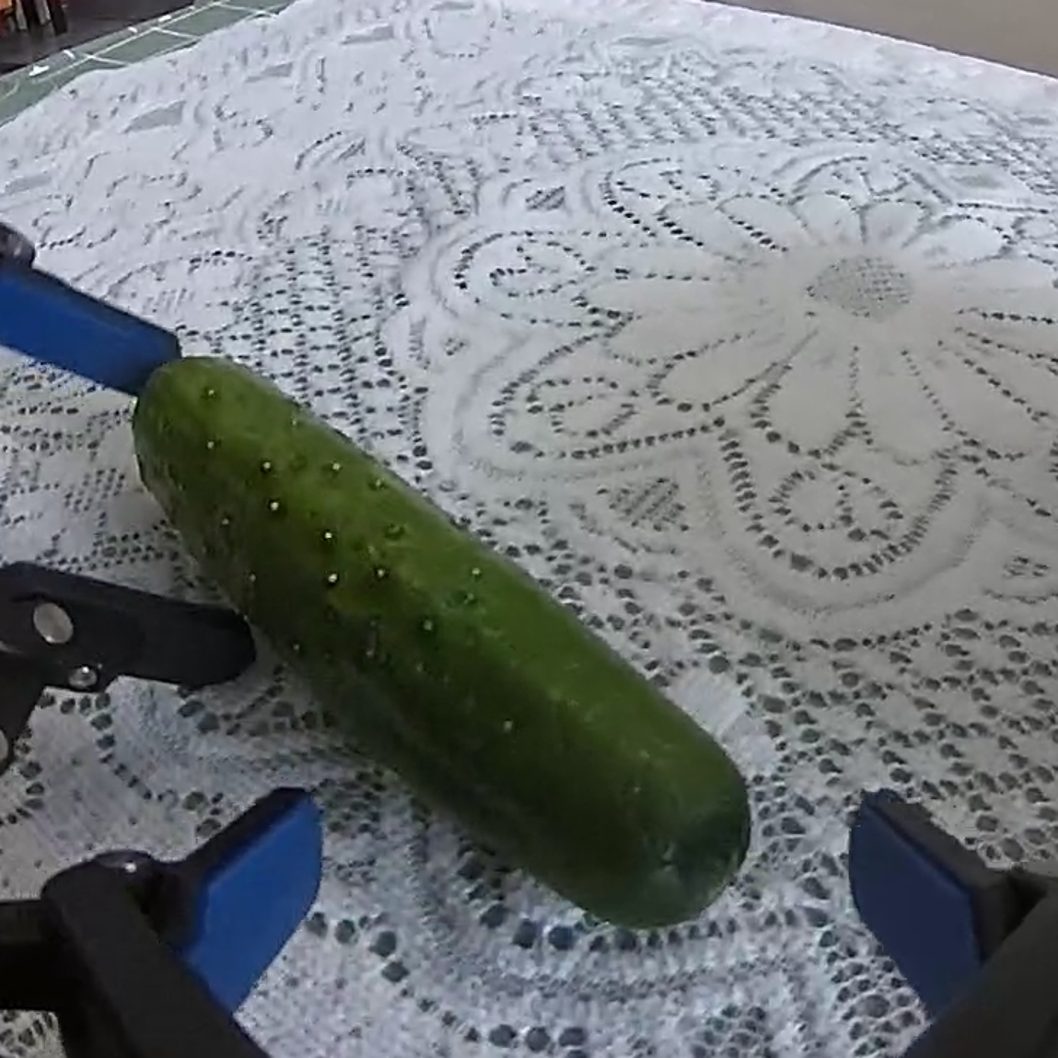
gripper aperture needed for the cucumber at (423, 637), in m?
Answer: ~0.036 meters
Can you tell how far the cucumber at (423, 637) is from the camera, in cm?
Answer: ~15.6 centimeters
